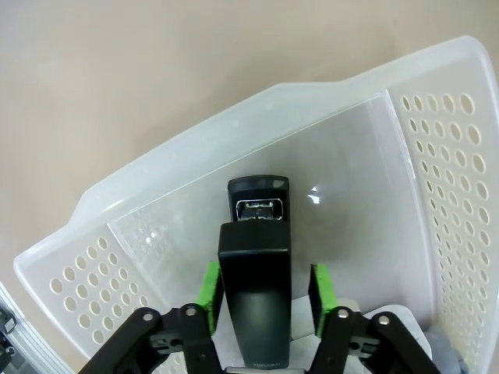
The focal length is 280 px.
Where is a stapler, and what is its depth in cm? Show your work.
Position in the image: (256, 258)
Endpoints: (221, 271), (291, 271)
Size in pixels = 291 − 221 = 70 px
Actual size ≈ 2.8 cm
Distance = focal length × actual size ÷ size in pixels = 280 × 2.8 ÷ 70 = 11.2 cm
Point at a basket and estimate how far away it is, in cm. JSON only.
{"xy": [235, 125], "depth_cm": 15.0}
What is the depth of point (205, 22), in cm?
13.4
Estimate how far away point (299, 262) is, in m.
0.172
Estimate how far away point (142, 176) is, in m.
0.162
